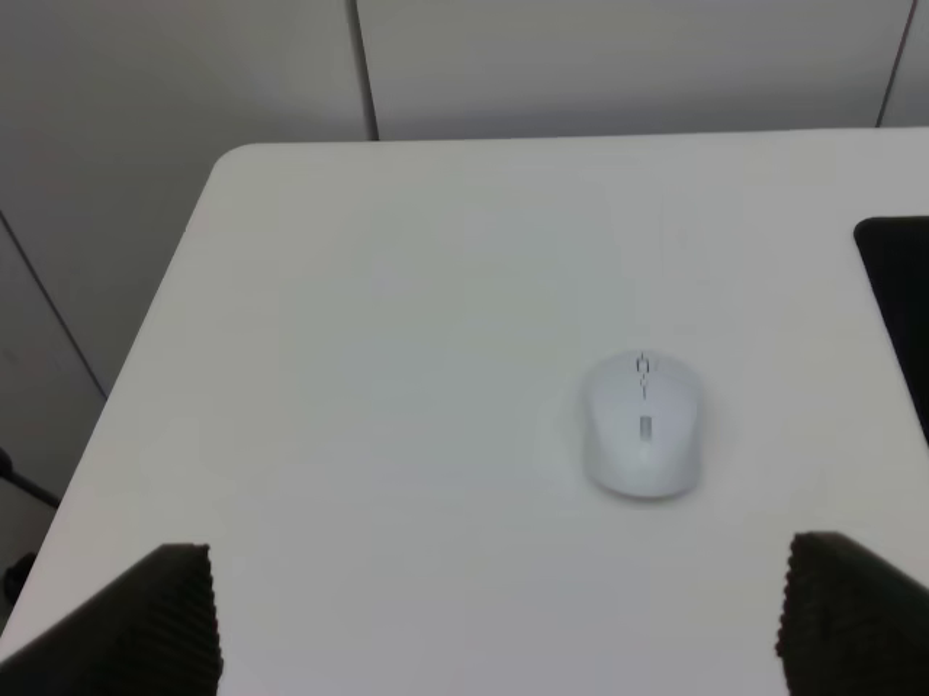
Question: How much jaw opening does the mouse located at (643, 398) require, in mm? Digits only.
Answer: 57

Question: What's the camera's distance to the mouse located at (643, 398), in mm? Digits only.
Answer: 461

